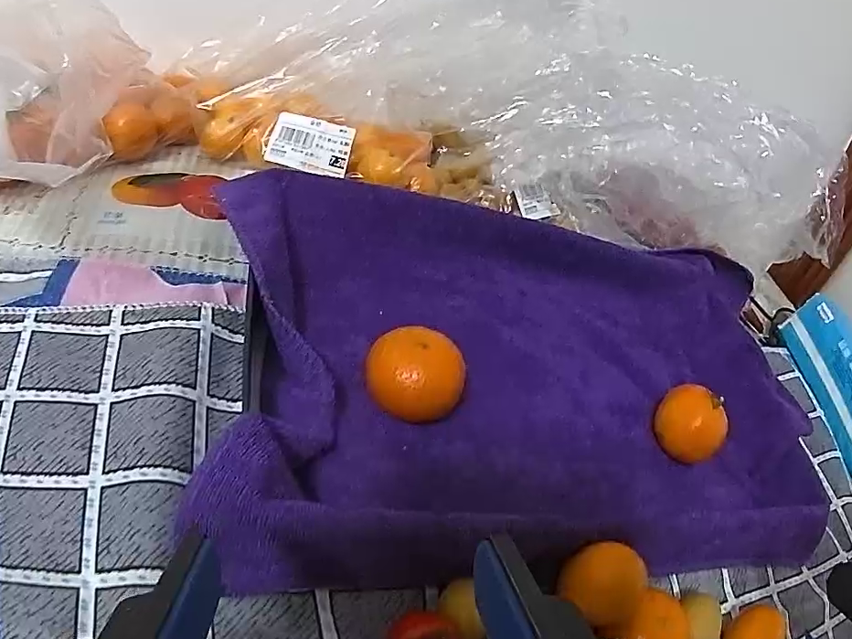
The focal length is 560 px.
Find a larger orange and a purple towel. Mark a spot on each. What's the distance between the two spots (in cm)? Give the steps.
Larger orange: pixel (411, 367), depth ≈ 22.3 cm
Purple towel: pixel (574, 335), depth ≈ 31.2 cm
Offset in the image plane ≈ 11.2 cm
Depth offset = 31.2 - 22.3 = 8.9 cm
Straight-line distance = sqrt(offset in the image plane^2 + depth offset^2) = sqrt(11.2^2 + 8.9^2) = 14.3 cm
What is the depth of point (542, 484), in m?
0.24
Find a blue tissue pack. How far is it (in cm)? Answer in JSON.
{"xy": [827, 331], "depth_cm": 33.8}
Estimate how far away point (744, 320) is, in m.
0.39
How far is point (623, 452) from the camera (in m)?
0.26
